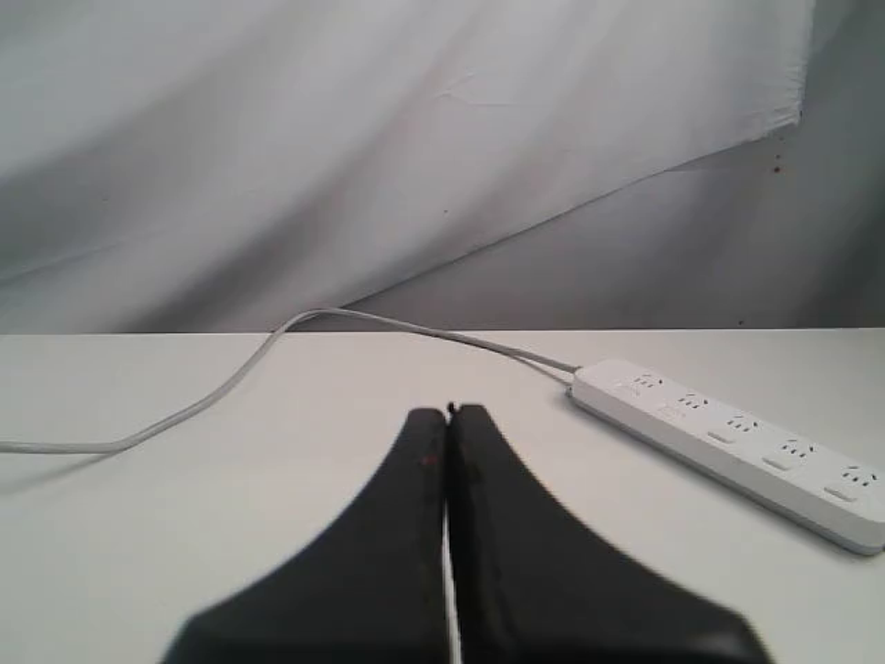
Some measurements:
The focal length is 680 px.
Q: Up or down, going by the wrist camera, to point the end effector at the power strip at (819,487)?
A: Down.
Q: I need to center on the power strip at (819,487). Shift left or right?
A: Right.
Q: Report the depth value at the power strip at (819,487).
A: 0.455 m.
